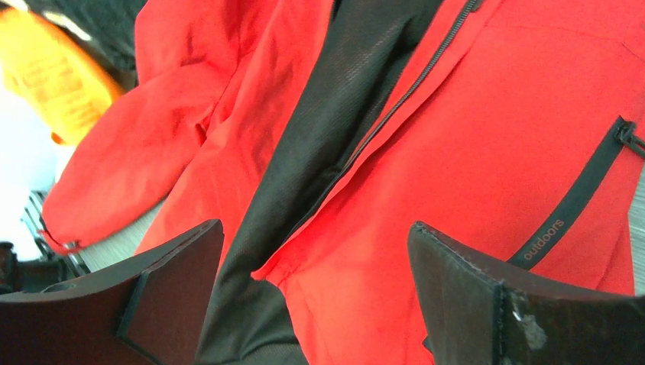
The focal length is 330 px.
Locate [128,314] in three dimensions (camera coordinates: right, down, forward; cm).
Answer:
(-4.5, 3.1, 7.5)

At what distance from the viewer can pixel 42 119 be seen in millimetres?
545

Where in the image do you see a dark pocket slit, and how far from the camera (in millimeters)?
(581, 198), 192 millimeters

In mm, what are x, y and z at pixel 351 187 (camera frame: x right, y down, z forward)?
(25, 4, 280)

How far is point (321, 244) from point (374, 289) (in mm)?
65

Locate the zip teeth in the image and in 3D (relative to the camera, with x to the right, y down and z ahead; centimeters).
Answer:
(432, 62), at (8.2, -8.9, 24.7)

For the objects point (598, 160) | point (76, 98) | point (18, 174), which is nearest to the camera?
point (598, 160)

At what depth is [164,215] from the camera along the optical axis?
338 millimetres

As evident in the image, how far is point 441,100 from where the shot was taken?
242mm

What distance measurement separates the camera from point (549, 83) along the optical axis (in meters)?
0.203

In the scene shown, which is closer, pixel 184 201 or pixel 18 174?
pixel 184 201

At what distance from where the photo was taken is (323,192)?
29.9 cm

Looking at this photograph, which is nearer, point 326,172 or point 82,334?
point 82,334

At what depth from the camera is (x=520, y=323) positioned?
0.066 metres

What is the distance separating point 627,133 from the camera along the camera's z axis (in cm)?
18.6

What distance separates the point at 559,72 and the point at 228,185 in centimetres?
27.6

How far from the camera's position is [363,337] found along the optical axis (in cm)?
24.2

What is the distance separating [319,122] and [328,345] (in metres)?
0.177

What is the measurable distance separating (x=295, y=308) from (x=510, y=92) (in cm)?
24.0
